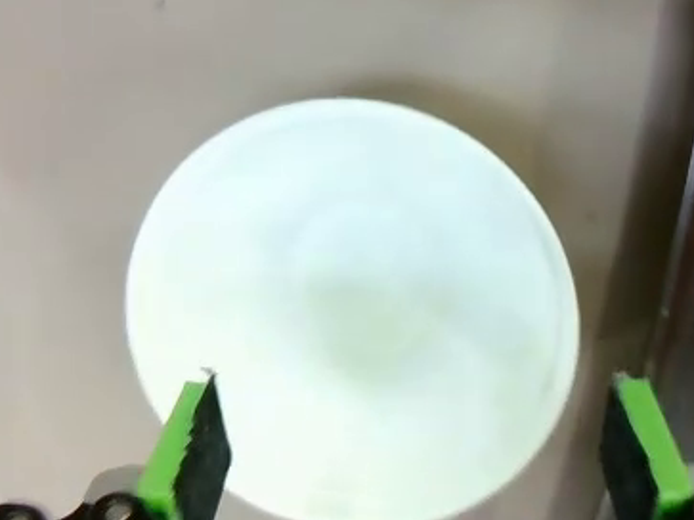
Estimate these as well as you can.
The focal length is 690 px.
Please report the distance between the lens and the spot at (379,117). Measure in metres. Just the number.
0.148
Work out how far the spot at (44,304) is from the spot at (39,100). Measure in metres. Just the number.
0.073
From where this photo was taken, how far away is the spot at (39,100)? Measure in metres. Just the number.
0.216
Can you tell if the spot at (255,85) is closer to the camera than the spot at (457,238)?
no
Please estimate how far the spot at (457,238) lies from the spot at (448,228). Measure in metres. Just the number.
0.003
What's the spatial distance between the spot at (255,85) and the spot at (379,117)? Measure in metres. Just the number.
0.068
